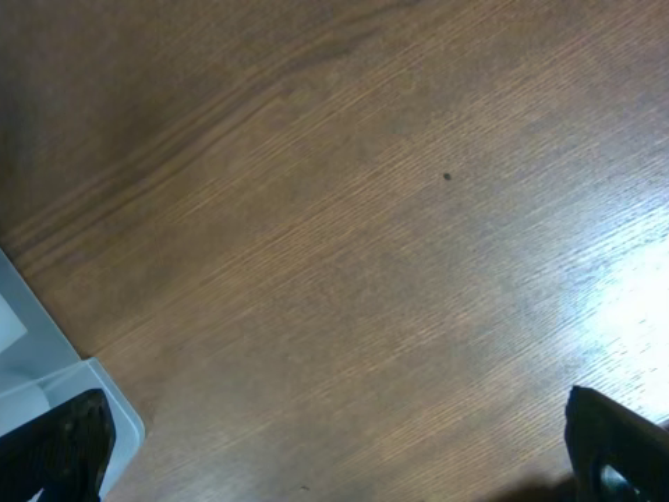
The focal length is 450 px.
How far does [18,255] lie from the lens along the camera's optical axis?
1.033ft

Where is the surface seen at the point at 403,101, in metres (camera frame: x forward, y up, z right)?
(0.280, 0.093, 0.043)

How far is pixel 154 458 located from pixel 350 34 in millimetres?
321

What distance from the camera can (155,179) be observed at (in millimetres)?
299

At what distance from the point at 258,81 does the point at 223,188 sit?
0.072m

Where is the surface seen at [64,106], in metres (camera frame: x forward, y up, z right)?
(0.298, 0.097, -0.181)

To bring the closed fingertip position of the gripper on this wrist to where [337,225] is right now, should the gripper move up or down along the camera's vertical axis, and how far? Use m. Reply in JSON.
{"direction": "up", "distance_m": 0.051}

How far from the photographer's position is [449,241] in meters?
0.288

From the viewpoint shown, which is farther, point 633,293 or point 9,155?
point 9,155

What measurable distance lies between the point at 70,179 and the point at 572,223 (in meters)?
0.330

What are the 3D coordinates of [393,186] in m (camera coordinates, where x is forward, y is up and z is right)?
(0.287, 0.041, 0.037)

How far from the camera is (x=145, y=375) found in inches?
12.52

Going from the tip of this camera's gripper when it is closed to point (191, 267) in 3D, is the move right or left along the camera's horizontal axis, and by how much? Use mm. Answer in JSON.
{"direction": "left", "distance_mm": 95}

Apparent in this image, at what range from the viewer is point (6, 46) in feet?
0.975

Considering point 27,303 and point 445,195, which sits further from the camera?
point 27,303

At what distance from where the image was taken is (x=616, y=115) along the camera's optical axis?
27.0 cm

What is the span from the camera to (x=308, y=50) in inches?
11.06

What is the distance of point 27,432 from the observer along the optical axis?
0.072m

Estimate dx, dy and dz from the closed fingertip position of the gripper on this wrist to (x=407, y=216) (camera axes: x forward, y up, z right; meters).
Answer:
(0.194, 0.056, 0.048)

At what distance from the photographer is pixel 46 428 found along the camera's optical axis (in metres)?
0.075

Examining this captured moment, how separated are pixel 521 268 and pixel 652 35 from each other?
0.506 feet

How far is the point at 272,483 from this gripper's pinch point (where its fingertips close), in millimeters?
264

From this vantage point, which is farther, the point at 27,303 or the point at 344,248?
the point at 27,303

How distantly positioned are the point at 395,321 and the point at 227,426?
14.0 centimetres

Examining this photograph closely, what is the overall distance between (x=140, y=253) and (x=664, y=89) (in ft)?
1.127
